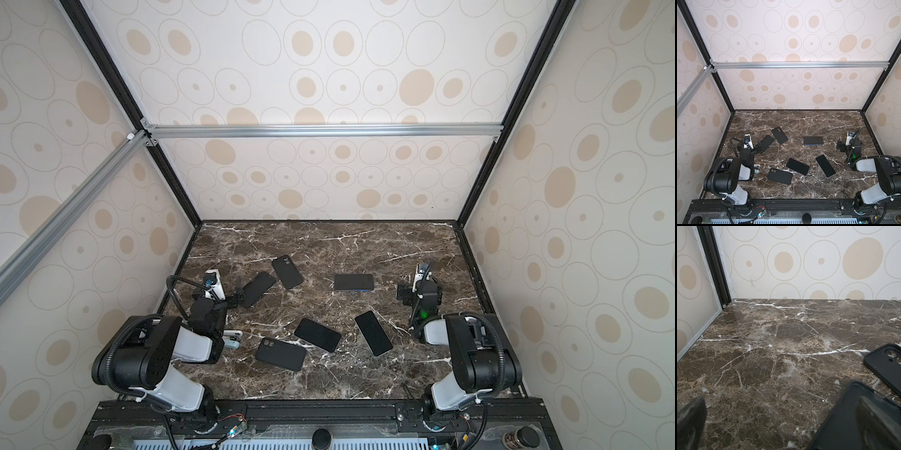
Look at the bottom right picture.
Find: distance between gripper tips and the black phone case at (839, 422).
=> 13.7 centimeters
